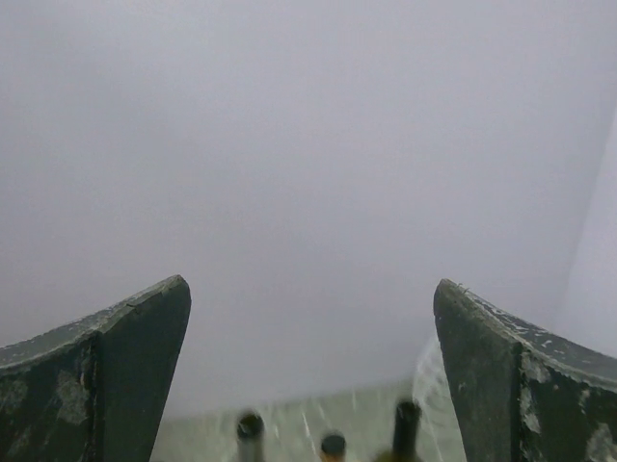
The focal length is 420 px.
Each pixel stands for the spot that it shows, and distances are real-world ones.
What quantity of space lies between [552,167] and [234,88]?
653 millimetres

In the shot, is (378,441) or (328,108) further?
(378,441)

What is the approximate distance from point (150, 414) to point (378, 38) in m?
0.677

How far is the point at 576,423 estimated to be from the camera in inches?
2.40

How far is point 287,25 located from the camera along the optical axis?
63.1cm

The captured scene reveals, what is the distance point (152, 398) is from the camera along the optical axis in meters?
0.118

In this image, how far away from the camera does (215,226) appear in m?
0.719

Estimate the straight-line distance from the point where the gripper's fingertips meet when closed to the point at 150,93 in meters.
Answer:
0.576

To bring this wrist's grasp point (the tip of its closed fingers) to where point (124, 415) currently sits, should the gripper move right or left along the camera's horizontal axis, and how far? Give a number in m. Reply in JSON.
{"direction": "left", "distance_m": 0.046}

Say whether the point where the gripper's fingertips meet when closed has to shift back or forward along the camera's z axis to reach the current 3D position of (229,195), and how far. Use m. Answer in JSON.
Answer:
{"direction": "forward", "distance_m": 0.557}

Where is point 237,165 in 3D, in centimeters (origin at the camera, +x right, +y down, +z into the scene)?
(-11.5, -10.8, 69.1)

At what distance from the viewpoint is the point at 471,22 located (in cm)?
69.3

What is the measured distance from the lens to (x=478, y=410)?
10.1 cm

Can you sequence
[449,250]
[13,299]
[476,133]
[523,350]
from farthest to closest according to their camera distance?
[449,250], [476,133], [13,299], [523,350]

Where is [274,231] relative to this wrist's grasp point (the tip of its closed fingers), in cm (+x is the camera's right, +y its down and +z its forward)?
(-6.1, -1.8, 59.6)

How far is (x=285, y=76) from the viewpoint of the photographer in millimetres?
658

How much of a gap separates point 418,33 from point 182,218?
49.8 centimetres

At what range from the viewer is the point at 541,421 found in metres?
0.071

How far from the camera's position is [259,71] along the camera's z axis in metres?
0.647

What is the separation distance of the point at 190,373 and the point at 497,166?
0.720 metres

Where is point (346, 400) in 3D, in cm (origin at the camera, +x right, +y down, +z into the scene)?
(8.1, 35.7, 86.6)

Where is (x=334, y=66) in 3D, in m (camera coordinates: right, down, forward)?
(0.042, -0.264, 0.668)

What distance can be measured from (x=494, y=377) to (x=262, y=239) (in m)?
0.664

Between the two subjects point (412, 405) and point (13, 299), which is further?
point (13, 299)

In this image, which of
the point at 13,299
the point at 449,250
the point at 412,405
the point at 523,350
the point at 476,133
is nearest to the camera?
the point at 523,350

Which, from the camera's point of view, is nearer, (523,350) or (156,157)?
(523,350)

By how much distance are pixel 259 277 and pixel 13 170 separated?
1.342 ft
